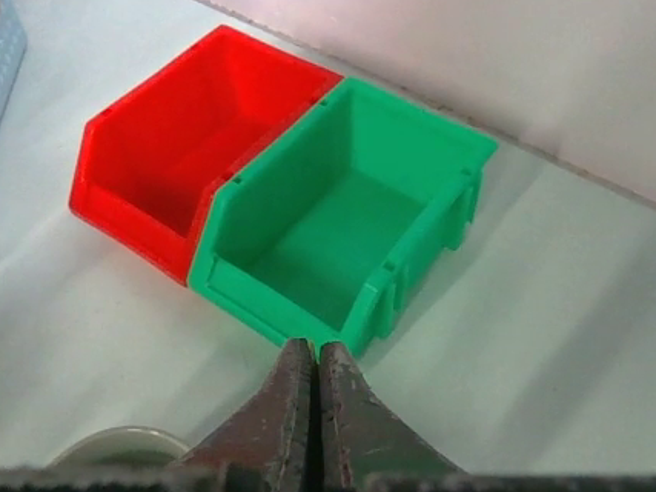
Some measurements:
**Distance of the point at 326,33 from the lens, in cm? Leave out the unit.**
61.9

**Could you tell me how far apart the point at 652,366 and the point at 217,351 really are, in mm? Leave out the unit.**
271

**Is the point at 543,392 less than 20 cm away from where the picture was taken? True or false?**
false

